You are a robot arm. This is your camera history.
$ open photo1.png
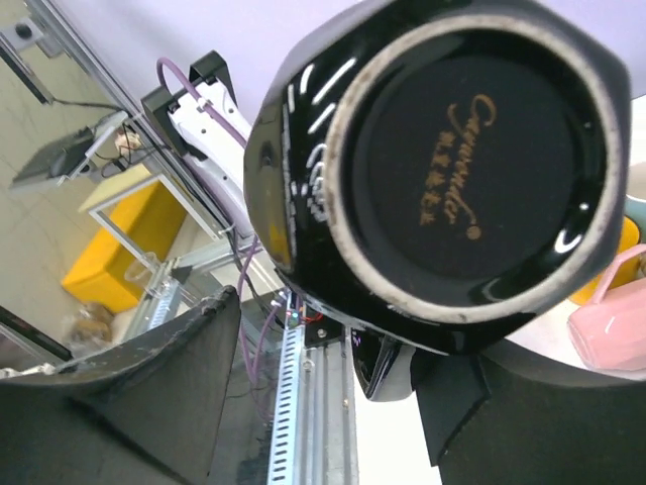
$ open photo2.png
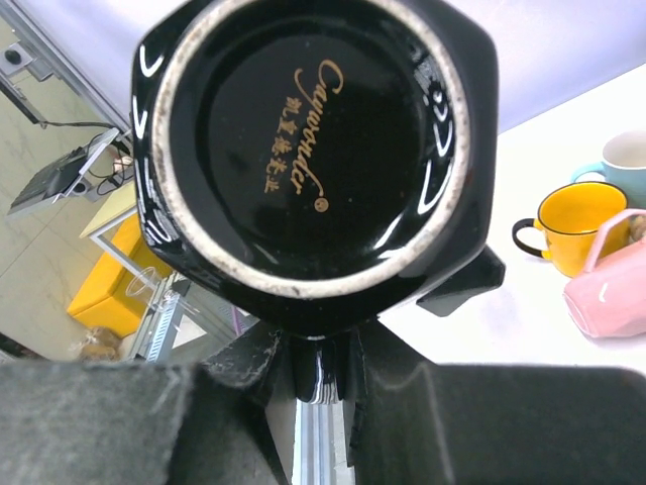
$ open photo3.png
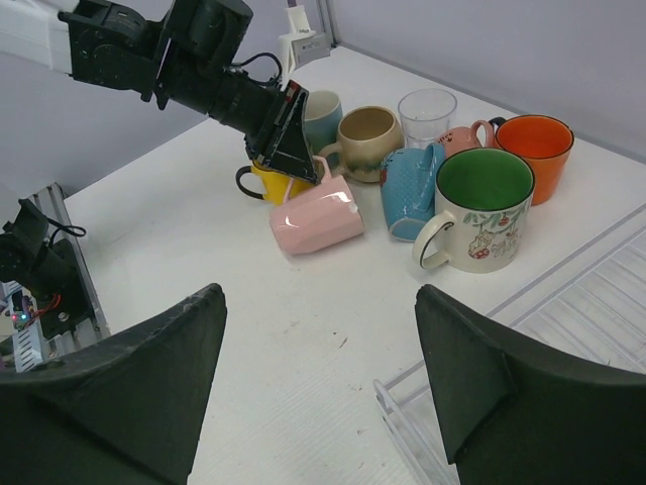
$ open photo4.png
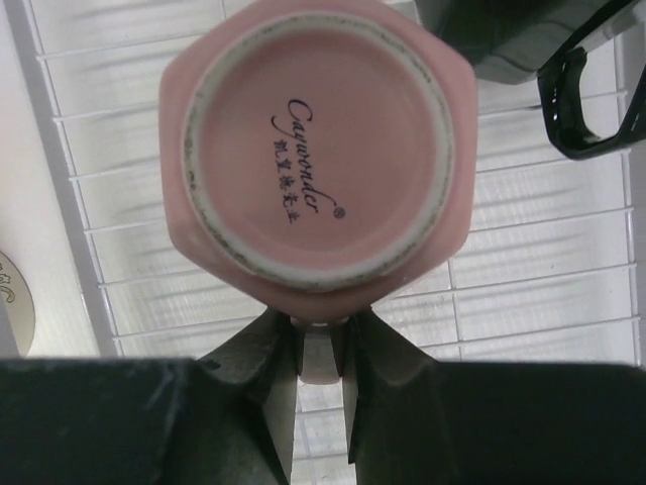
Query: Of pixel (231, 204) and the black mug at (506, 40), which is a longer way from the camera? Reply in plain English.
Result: Measured from the camera, the farther of pixel (231, 204) and the black mug at (506, 40) is the black mug at (506, 40).
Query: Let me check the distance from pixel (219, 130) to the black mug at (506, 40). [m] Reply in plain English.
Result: As the crow flies, pixel (219, 130) to the black mug at (506, 40) is 0.111 m.
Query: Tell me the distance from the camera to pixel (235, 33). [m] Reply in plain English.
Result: The estimated depth of pixel (235, 33) from the camera is 0.086 m.
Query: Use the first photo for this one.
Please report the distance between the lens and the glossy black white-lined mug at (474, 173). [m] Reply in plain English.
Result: From the lens, the glossy black white-lined mug at (474, 173) is about 0.064 m away.
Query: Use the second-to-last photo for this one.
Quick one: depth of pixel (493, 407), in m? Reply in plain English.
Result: Relative to the camera, pixel (493, 407) sits at a depth of 0.083 m.
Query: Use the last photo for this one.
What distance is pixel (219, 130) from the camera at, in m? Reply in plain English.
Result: The camera is separated from pixel (219, 130) by 0.087 m.
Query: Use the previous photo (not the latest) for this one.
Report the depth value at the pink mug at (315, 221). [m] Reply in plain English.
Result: The picture puts the pink mug at (315, 221) at a depth of 0.505 m.
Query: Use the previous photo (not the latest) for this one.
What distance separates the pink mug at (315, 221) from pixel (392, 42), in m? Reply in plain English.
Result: The 3D distance between the pink mug at (315, 221) and pixel (392, 42) comes to 0.542 m.
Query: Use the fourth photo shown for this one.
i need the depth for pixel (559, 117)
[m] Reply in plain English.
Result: Relative to the camera, pixel (559, 117) sits at a depth of 0.159 m.
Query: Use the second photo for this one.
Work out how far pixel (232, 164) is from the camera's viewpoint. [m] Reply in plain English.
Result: The depth of pixel (232, 164) is 0.069 m.
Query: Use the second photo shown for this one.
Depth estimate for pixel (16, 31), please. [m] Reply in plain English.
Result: The picture puts pixel (16, 31) at a depth of 0.675 m.
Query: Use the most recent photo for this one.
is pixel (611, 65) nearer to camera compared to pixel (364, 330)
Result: No
